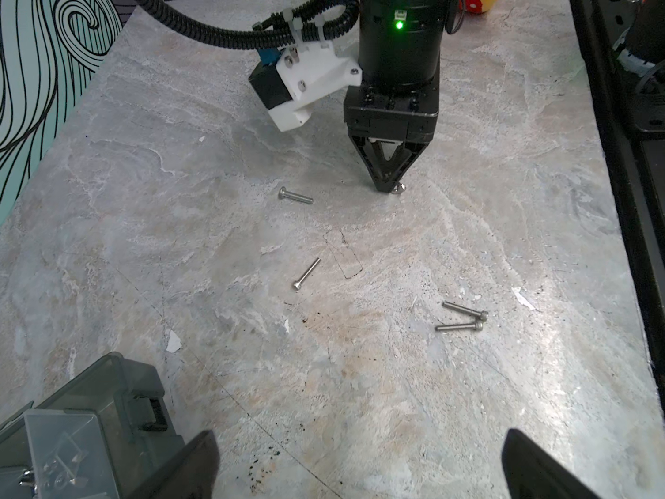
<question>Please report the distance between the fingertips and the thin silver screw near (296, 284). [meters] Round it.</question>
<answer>0.20</answer>
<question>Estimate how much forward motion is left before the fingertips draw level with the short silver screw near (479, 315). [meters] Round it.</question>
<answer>0.14</answer>
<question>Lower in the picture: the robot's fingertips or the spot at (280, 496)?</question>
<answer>the spot at (280, 496)</answer>
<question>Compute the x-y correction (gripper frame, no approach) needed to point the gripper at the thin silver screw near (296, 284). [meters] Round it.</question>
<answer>0.06 to the left, 0.05 down</answer>
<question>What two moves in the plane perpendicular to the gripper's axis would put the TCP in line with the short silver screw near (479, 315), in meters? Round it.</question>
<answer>0.10 to the right, 0.06 down</answer>
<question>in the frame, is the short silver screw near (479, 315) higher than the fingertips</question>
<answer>yes</answer>
